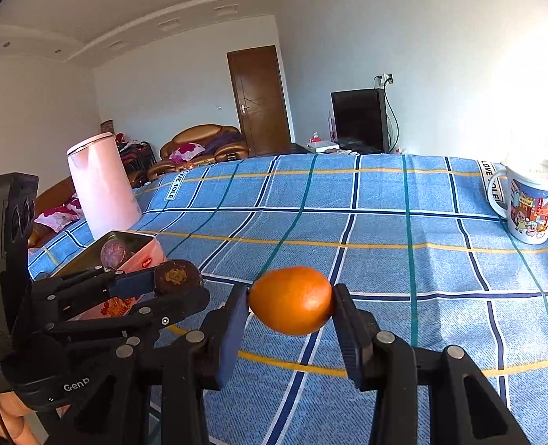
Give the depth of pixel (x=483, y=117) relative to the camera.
About 73.0 centimetres.
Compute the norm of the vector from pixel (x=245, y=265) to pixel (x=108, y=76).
About 507.0 centimetres.
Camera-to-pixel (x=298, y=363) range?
About 15.7 centimetres.
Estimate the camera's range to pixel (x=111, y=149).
About 41.9 centimetres.
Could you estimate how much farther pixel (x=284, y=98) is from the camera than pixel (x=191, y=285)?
About 397.5 centimetres.
